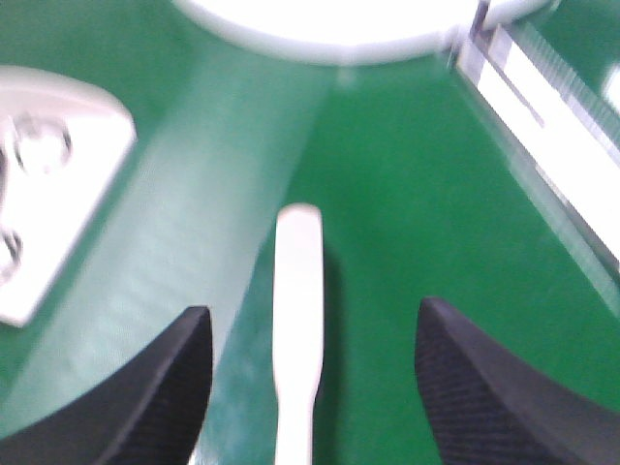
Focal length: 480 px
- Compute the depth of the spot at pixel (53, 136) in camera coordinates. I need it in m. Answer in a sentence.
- The spot at pixel (53, 136) lies at roughly 0.509 metres from the camera.
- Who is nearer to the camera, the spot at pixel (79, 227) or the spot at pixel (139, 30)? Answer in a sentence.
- Of the spot at pixel (139, 30) and the spot at pixel (79, 227), the one nearer the lens is the spot at pixel (79, 227).
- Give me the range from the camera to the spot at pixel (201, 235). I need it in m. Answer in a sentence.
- Looking through the camera, the spot at pixel (201, 235) is about 0.455 metres away.
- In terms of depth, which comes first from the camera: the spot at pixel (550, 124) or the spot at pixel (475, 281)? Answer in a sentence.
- For the spot at pixel (550, 124) versus the spot at pixel (475, 281), closer to the camera is the spot at pixel (475, 281).
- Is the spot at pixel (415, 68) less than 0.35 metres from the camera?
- no
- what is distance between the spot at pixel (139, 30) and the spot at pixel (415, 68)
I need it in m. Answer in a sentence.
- Measured point to point, the spot at pixel (139, 30) and the spot at pixel (415, 68) are 0.340 metres apart.
